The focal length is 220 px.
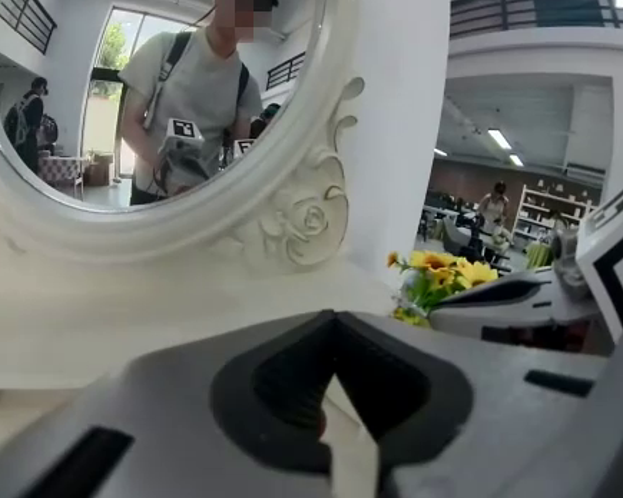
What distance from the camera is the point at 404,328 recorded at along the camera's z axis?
88 mm

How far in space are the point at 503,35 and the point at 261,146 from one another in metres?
2.868

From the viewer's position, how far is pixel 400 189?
0.457 meters

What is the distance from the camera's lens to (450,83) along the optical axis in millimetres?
1812

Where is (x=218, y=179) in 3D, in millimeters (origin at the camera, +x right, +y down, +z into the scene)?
(-110, -77, 235)

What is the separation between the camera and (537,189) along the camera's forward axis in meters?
3.045

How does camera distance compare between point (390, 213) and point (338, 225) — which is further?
point (390, 213)

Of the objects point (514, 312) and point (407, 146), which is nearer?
point (514, 312)

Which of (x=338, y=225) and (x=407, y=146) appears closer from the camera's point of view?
(x=338, y=225)

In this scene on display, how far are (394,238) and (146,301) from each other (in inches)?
19.85

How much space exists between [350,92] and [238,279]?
1.027 ft

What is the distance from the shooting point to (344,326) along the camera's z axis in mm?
101

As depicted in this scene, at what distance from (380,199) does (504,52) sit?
2632 mm

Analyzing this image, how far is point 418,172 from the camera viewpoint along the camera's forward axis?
49.2 centimetres

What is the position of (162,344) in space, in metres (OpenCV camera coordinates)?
(-0.141, 0.095, 0.186)

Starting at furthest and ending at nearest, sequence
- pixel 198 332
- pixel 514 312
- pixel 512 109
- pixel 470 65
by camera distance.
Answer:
pixel 512 109 > pixel 470 65 > pixel 198 332 > pixel 514 312

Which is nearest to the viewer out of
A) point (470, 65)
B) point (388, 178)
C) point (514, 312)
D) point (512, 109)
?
point (514, 312)

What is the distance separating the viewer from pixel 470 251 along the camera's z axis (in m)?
1.519

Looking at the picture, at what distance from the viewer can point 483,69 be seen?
1338mm

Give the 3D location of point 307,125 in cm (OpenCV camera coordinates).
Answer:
(-0.8, -15.5, 24.3)

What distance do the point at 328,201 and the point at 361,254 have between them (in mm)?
168

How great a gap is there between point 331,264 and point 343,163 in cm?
17.3

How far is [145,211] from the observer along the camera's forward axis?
21.0 centimetres
